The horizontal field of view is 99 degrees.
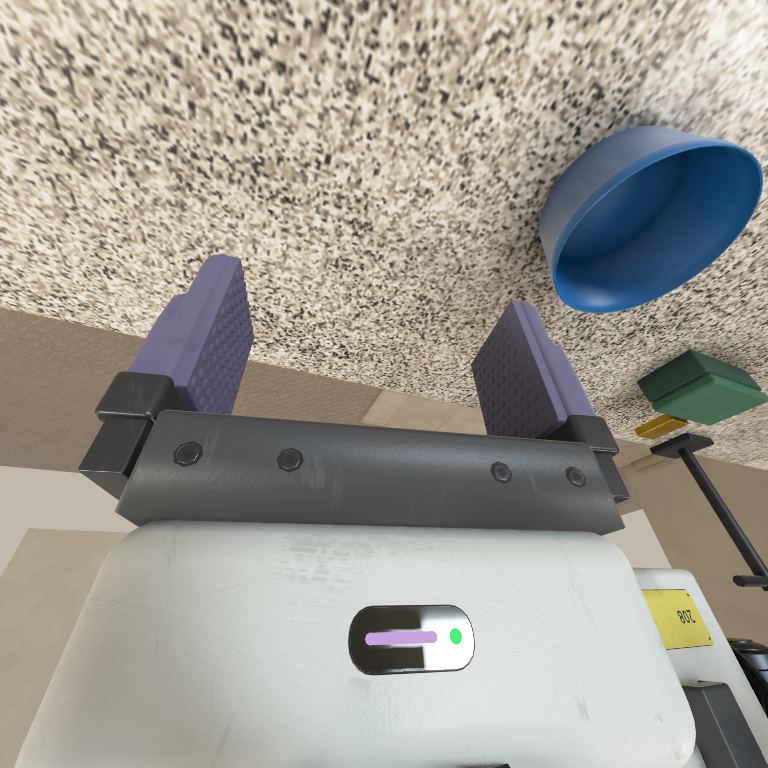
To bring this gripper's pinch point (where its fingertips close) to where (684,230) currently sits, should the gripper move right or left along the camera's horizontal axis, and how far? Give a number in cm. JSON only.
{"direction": "right", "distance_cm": 19.4}

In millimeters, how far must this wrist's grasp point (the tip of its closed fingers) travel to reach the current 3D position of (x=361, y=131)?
125

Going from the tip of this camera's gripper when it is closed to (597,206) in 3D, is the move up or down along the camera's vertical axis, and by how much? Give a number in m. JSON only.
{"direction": "up", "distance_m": 0.092}

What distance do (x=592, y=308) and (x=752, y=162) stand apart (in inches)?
3.67

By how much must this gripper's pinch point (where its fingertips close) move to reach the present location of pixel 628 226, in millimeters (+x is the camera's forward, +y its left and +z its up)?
(99, -173, 84)

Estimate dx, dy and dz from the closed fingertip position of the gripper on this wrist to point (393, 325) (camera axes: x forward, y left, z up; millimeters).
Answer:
(168, -12, 28)

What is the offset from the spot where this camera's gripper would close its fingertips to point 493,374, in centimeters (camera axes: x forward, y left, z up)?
(0.1, -4.6, -2.1)

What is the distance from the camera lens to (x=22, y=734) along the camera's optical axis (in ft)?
10.55

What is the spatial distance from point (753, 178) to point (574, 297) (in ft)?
0.30

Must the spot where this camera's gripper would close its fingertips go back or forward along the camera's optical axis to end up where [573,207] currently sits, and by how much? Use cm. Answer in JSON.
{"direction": "forward", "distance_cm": 5.0}

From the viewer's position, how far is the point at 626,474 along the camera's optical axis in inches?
120.95

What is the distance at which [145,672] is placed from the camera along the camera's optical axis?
41 mm

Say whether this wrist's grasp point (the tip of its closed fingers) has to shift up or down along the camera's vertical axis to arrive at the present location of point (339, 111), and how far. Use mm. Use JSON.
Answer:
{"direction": "up", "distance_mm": 119}

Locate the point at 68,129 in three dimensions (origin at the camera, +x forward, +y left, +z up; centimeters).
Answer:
(17.5, 16.8, 13.6)

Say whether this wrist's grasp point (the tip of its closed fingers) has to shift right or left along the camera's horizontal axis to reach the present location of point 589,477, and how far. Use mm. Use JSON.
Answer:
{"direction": "right", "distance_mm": 49}

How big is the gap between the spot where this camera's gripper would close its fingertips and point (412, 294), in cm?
15.2

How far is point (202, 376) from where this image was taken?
82 mm

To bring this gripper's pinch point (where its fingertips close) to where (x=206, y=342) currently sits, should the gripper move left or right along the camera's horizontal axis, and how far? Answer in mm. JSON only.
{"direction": "left", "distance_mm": 42}

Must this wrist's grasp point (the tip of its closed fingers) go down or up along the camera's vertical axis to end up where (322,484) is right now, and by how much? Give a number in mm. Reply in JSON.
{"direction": "down", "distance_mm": 44}

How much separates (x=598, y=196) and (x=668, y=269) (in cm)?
9.6
